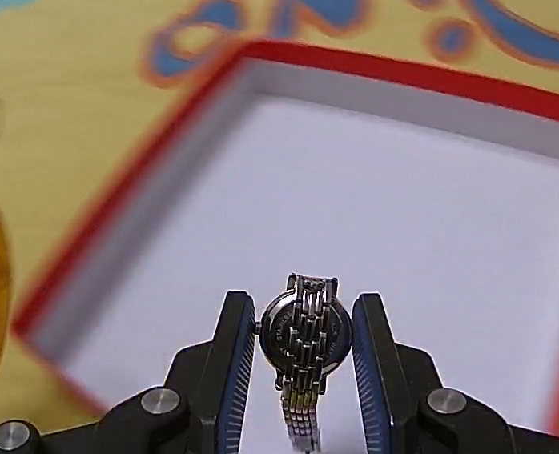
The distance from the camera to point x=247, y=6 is 36.0 cm.
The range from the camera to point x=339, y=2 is 33.3 cm.
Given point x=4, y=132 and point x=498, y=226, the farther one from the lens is point x=4, y=132.
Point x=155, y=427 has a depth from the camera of 7.2 cm.
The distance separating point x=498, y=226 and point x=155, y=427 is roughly 18.1 cm.
